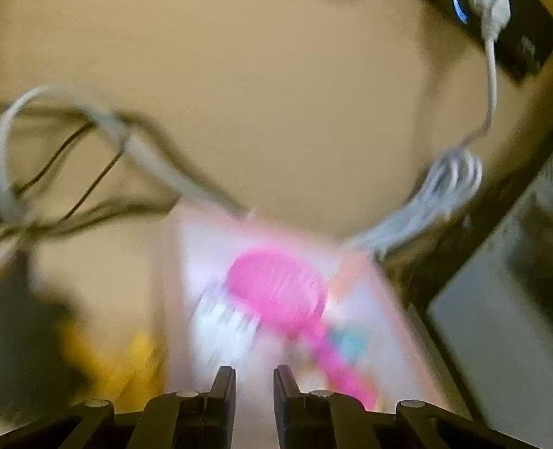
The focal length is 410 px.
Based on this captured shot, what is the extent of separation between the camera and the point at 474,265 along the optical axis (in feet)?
1.282

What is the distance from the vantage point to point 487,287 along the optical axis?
37.2 cm

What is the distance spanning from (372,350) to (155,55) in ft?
1.000

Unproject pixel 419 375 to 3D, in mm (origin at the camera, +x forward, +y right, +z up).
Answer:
(297, 114, -116)

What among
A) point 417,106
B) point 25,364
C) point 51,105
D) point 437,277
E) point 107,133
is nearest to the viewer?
point 25,364

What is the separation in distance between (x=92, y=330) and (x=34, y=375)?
0.100m

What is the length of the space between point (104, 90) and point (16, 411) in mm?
241

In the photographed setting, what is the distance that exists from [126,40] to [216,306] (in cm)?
21.4

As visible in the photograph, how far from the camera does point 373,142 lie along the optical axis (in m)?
0.391

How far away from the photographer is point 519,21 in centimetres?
31.3

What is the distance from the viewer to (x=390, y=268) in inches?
19.11

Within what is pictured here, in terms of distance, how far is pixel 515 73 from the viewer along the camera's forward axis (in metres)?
0.365

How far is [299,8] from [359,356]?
0.272m

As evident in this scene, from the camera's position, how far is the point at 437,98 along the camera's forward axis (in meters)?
0.376

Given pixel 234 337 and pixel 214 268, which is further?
pixel 214 268

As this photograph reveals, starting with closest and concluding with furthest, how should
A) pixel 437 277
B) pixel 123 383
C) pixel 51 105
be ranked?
pixel 123 383, pixel 51 105, pixel 437 277

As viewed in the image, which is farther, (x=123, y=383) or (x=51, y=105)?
(x=51, y=105)

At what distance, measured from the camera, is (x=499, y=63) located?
35.7 centimetres

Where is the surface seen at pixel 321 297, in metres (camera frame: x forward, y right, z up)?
(0.330, 0.036, -0.058)

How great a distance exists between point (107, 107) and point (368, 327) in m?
0.293

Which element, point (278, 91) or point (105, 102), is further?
point (278, 91)

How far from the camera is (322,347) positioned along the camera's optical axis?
290mm

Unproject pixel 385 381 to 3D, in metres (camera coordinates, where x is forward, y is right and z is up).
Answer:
(0.322, 0.094, -0.129)
